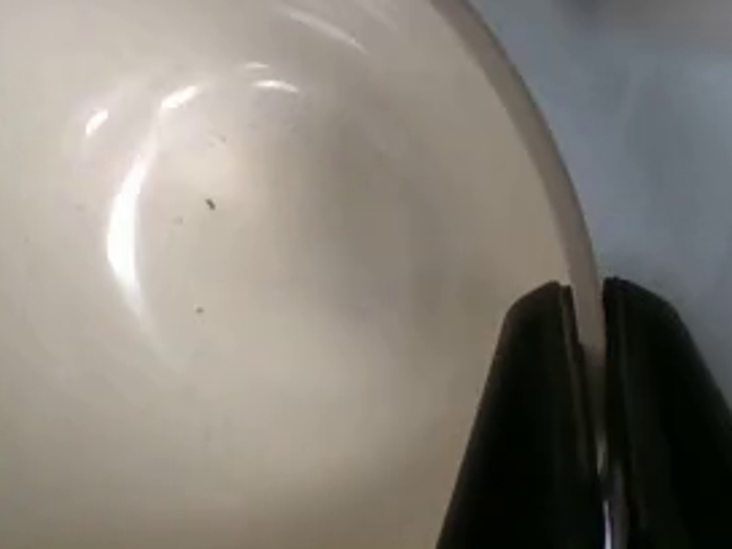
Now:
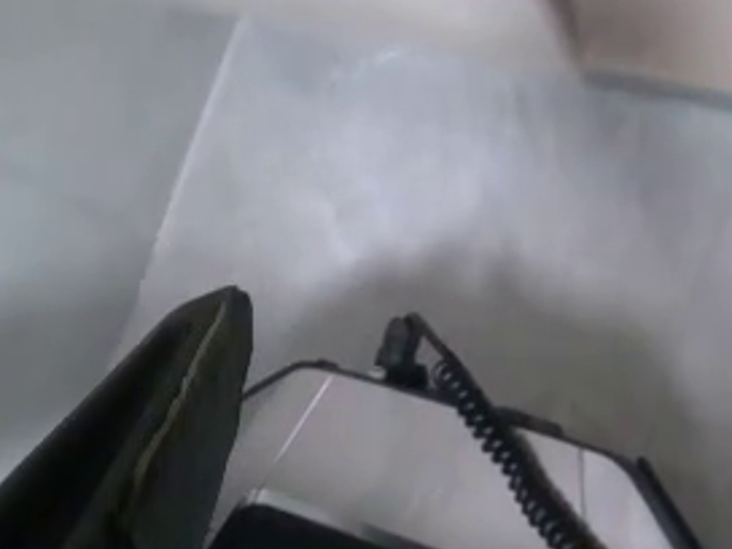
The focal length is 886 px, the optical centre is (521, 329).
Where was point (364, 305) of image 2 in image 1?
hidden
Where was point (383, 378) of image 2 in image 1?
hidden
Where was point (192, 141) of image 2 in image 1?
hidden
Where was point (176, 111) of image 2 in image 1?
hidden
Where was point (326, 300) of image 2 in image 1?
hidden
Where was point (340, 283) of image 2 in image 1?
hidden
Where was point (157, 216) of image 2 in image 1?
hidden
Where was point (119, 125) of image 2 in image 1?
hidden
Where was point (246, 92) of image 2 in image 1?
hidden
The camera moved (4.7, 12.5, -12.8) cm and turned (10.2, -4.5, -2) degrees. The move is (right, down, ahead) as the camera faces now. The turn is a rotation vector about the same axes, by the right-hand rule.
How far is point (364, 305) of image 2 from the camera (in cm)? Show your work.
Same point in image 1: hidden, so can't triangulate
Depth by eye: about 87.0 cm
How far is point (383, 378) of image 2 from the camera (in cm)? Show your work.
Same point in image 1: hidden, so can't triangulate
Depth by eye: about 60.8 cm
